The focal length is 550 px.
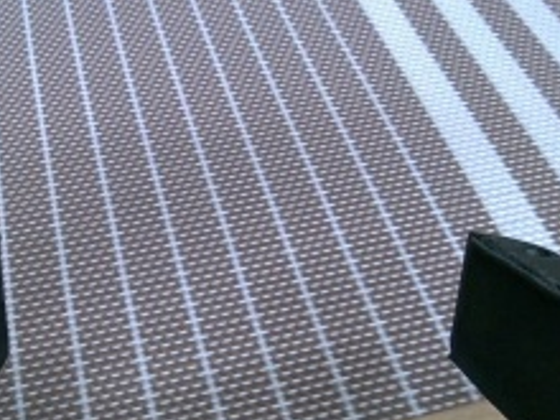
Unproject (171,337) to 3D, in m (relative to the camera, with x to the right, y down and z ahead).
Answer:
(-0.023, 0.027, 0.115)

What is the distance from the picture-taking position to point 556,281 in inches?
3.16

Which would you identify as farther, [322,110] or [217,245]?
[322,110]

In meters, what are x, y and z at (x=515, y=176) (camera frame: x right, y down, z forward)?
(0.058, -0.008, 0.152)

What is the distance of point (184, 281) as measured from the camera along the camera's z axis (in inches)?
4.81

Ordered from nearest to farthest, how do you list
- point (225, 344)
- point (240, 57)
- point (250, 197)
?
point (225, 344), point (250, 197), point (240, 57)

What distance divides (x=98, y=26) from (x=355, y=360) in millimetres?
119

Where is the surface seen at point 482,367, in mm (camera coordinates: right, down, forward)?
(30, 24, 91)

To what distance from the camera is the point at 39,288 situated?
115mm

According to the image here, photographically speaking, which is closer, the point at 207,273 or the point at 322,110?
the point at 207,273

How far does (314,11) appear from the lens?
17.6 centimetres

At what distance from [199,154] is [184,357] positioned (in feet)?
0.175

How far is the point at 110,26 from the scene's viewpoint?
0.162 m

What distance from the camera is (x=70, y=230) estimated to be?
4.89 inches

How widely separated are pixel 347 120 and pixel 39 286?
0.295ft

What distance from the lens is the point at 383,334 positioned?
4.85 inches

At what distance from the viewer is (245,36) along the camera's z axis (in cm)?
16.7

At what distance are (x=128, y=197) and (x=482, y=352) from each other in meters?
0.083

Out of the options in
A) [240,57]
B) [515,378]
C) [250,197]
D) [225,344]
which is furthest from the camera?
[240,57]

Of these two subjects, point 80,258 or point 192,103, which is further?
point 192,103

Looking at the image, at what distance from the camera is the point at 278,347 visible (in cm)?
11.8

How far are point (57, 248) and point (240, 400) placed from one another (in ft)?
0.176

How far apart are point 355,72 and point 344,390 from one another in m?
0.090
